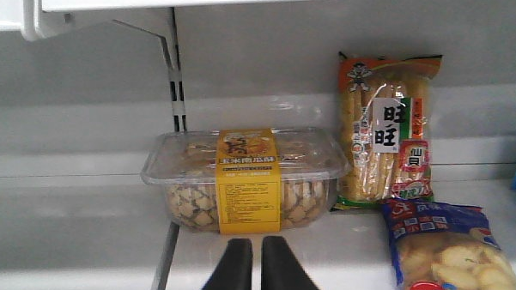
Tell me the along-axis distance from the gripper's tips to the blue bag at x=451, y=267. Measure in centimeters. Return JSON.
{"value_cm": 23.2}
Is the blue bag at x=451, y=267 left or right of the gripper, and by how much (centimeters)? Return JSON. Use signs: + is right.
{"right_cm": 18.5}
